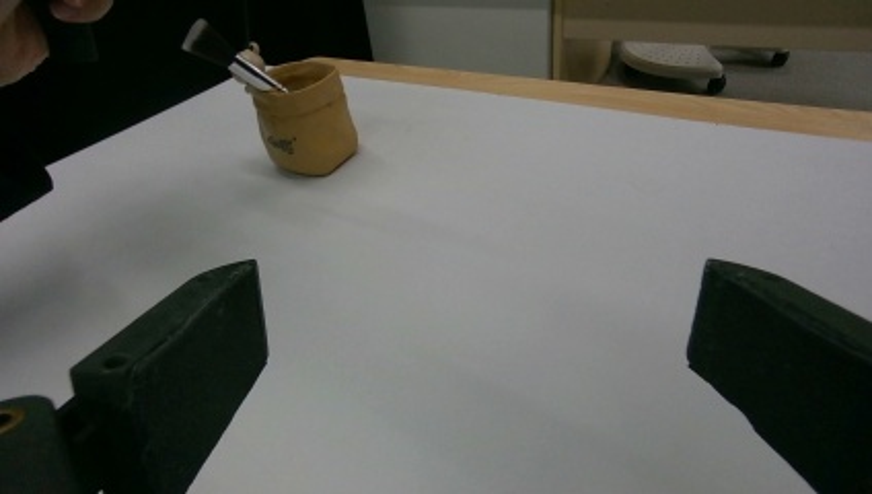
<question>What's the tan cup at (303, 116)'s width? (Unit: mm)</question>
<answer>~75 mm</answer>
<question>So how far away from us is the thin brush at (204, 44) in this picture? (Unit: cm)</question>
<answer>~31.5 cm</answer>
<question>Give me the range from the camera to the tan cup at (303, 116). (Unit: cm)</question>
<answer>~35.5 cm</answer>
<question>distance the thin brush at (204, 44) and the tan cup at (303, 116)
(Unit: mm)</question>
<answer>~82 mm</answer>
